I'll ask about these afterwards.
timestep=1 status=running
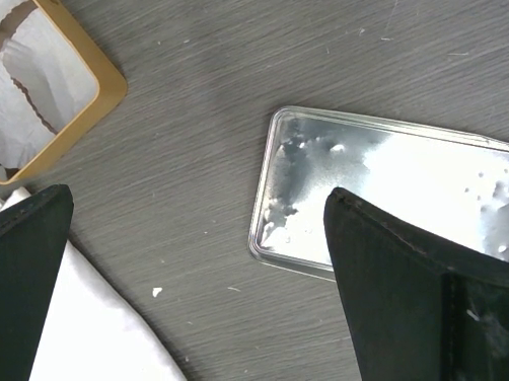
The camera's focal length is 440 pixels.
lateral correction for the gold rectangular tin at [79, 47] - 82mm left
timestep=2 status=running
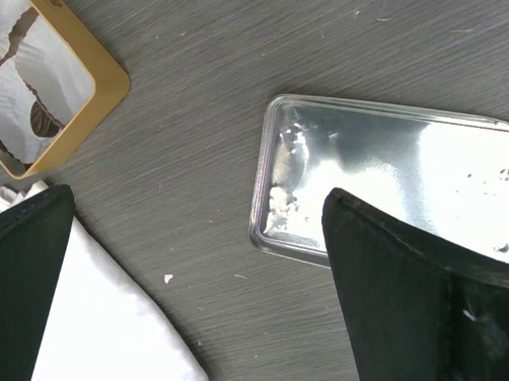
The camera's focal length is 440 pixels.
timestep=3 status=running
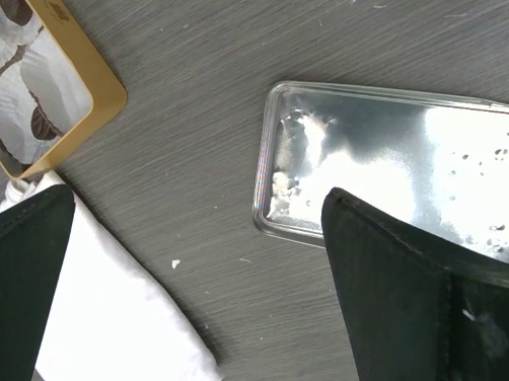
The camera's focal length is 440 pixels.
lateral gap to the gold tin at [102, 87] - 76mm left
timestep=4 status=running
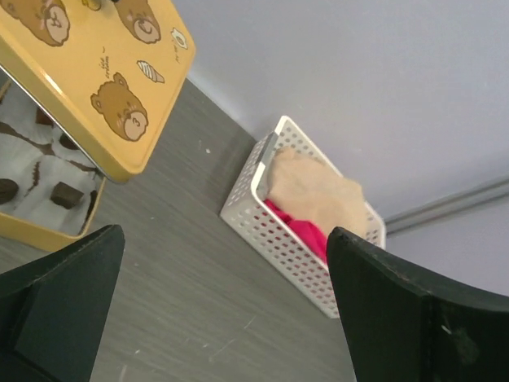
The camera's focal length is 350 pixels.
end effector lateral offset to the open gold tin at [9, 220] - 182mm left
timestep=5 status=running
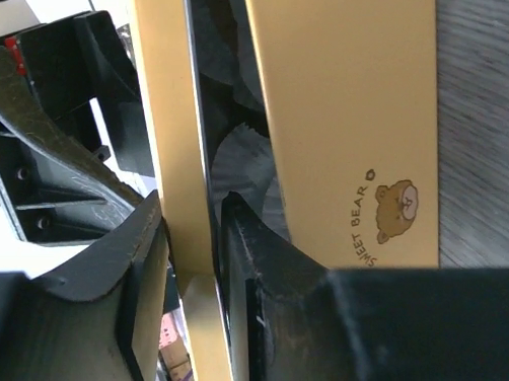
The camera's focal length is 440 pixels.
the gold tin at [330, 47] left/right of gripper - right
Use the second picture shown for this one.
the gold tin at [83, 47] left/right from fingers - 87mm left
